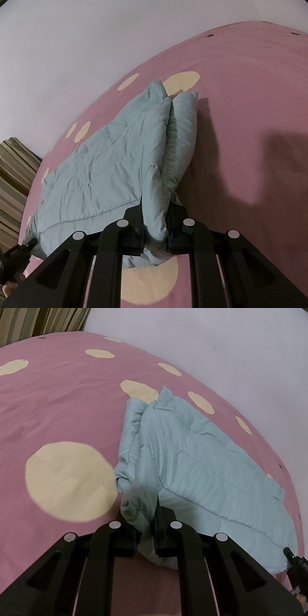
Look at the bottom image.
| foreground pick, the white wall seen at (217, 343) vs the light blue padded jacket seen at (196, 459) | The light blue padded jacket. |
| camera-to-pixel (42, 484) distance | 11 cm. |
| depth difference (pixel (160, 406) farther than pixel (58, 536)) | 13 cm. |
